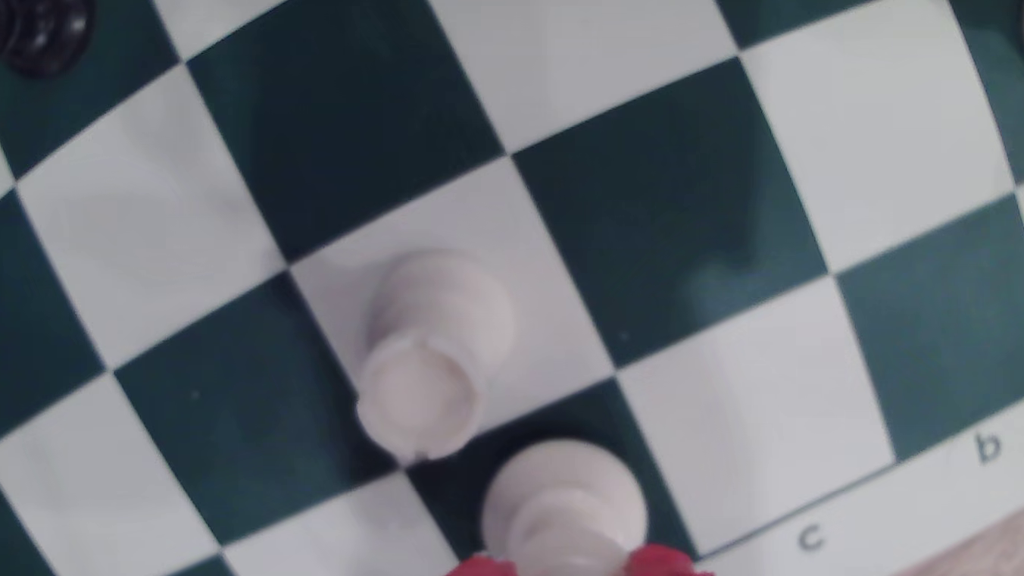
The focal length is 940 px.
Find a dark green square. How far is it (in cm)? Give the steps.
Position in the image: (659, 183)
Edges: (624, 104), (723, 319)
Size in pixels = sqrt((723 - 624)^2 + (319 - 104)^2) = 237 px
Actual size: about 3.5 cm
Distance = focal length * actual size / size in pixels = 940 * 3.5 / 237 = 13.9 cm
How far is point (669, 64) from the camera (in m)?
0.12
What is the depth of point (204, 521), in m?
0.15
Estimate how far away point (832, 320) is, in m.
0.14
